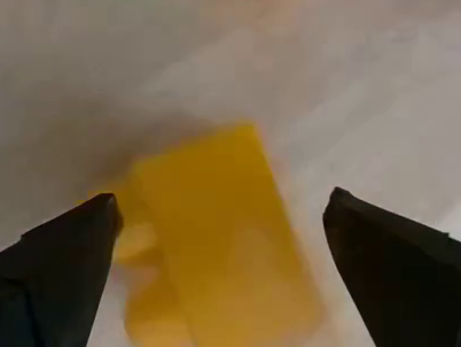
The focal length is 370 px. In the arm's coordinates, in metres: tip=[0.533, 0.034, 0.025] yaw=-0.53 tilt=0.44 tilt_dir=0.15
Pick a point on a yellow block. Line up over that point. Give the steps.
Yellow block: pixel (229, 293)
Spot straight below the gripper: (216, 205)
Offset right in the picture ≈ -0.001 m
Offset up in the picture ≈ -0.022 m
Picture right, in the arm's axes = (cos(yaw), sin(yaw)) = (cos(-0.53), sin(-0.53)) = (0.863, -0.506)
Picture up, in the arm's axes = (-sin(yaw), cos(yaw)) = (0.506, 0.863)
Move = offset right * picture right + offset up * picture up = -0.001 * (0.863, -0.506) + (-0.022) * (0.506, 0.863) = (-0.012, -0.018) m
New position = tip + move = (0.533, 0.034) + (-0.012, -0.018) = (0.521, 0.016) m
Distance to move = sqrt((-0.012)^2 + (-0.018)^2) = 0.022 m
Lined up before the move (within 0.02 m)? 0.022 >= 0.02, so no
